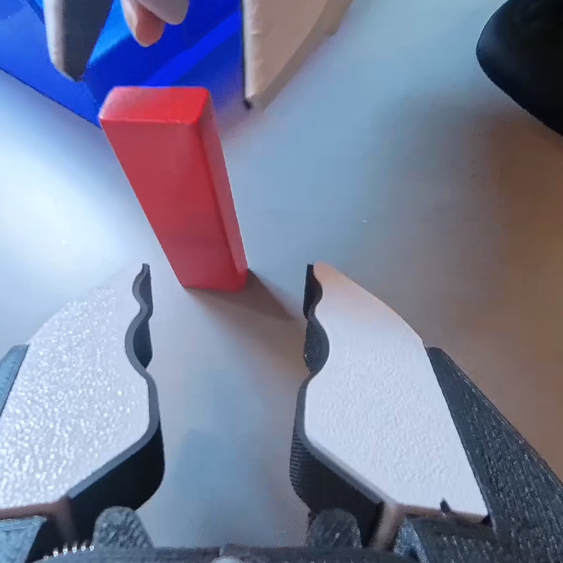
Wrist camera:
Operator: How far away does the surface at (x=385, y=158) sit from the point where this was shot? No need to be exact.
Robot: 22 centimetres.
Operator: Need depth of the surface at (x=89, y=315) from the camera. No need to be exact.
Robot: 10 centimetres.
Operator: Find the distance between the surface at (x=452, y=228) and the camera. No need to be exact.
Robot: 20 centimetres.
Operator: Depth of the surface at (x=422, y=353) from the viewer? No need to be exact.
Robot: 9 centimetres.
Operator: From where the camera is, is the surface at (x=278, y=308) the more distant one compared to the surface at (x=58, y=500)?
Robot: Yes.
